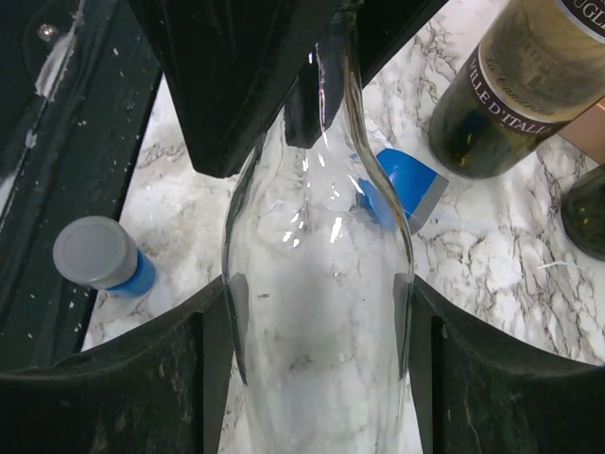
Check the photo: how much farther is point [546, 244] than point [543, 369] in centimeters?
23.2 centimetres
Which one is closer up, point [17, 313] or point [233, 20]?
Point [233, 20]
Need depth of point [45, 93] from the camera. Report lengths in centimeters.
28.4 centimetres
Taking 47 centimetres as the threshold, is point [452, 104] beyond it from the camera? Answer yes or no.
No
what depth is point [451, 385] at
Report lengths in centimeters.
7.7 centimetres
